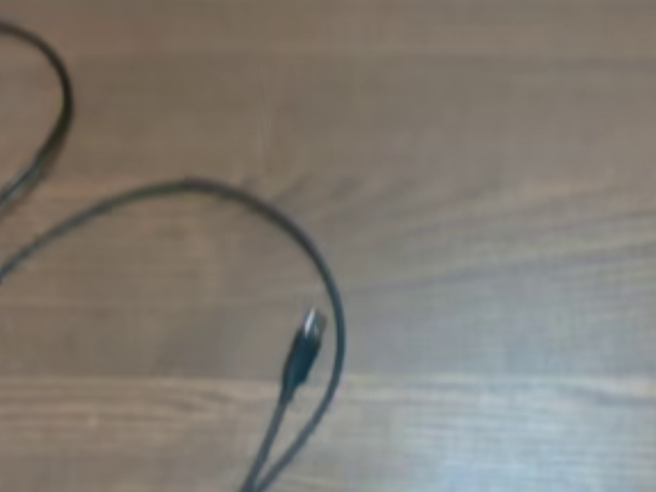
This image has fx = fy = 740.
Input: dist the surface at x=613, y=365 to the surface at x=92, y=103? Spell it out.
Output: fourteen inches
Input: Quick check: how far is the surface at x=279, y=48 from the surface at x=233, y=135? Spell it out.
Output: three inches
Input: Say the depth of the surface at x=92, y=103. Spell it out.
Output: nineteen inches
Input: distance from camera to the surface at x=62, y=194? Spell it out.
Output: eighteen inches
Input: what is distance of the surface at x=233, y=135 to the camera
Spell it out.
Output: eighteen inches
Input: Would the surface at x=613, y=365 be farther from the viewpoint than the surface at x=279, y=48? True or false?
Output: false
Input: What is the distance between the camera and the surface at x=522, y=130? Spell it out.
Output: eighteen inches
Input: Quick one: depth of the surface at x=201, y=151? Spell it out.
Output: eighteen inches
